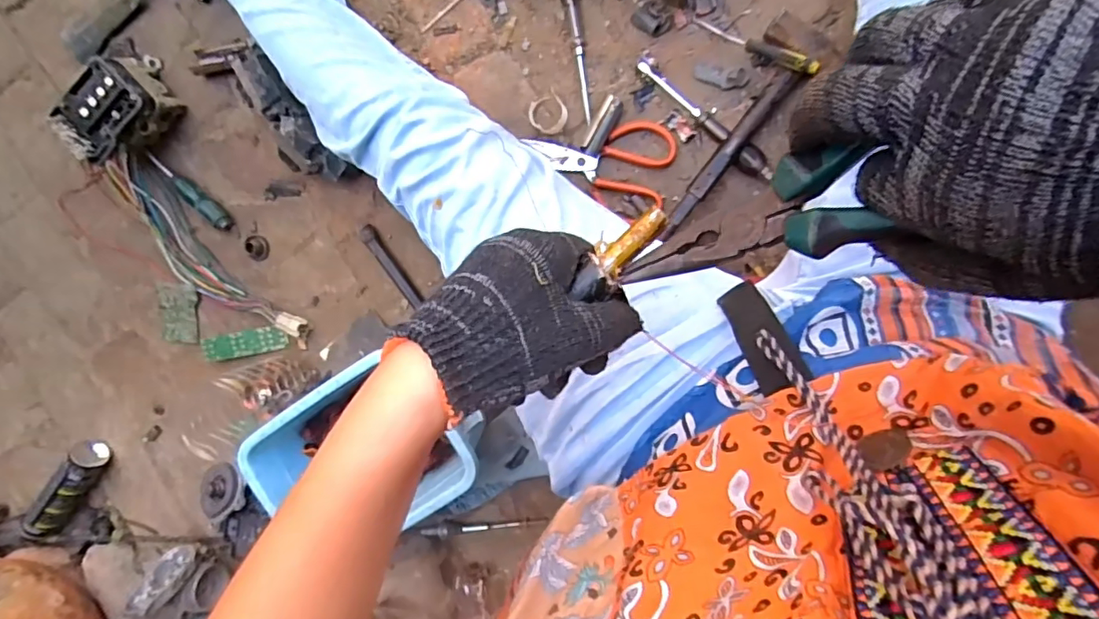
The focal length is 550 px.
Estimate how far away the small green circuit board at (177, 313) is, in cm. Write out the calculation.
Endpoints: (177, 283), (177, 343)
Physical span ≈ 9.1 cm
Span in pixels = 343 − 283 = 60 px
Distance from the camera = focal length × physical span ÷ span in pixels = 550 × 9.1 ÷ 60 = 83.4 cm
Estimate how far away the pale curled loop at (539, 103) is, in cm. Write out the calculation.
Endpoints: (537, 98), (560, 132)
Physical span ≈ 5.2 cm
Span in pixels = √((560 − 537)² + (132 − 98)²) = 41 px
Distance from the camera = focal length × physical span ÷ span in pixels = 550 × 5.2 ÷ 41 = 69.8 cm
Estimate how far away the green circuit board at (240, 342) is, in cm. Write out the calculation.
Endpoints: (202, 351), (288, 335)
Physical span ≈ 13.0 cm
Span in pixels = √((288 − 202)² + (351 − 335)²) = 87 px
Distance from the camera = focal length × physical span ÷ span in pixels = 550 × 13.0 ÷ 87 = 82.2 cm
